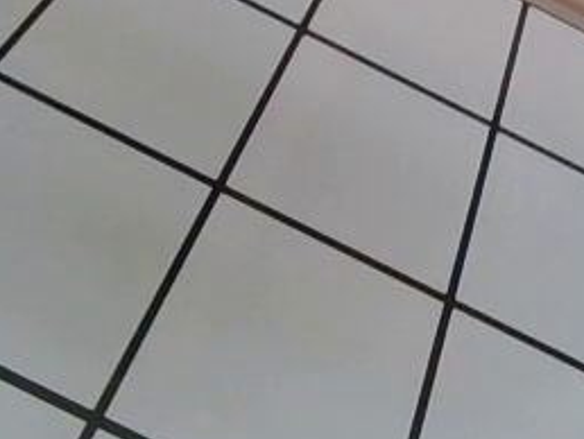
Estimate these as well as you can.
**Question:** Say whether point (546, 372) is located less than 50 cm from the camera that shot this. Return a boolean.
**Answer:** true

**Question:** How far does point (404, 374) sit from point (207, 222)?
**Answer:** 90 mm

